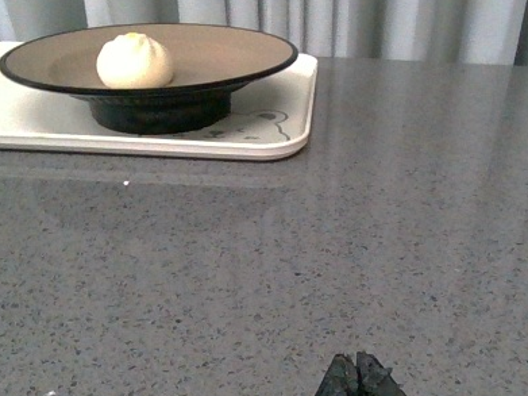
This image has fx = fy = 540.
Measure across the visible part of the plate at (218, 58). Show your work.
Physical span ≈ 16.7 cm
Edges: (10, 79), (257, 79)
Span in pixels = 257 − 10 = 247 px
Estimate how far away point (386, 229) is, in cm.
30.1
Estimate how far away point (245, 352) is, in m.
0.215
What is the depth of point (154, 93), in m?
0.343
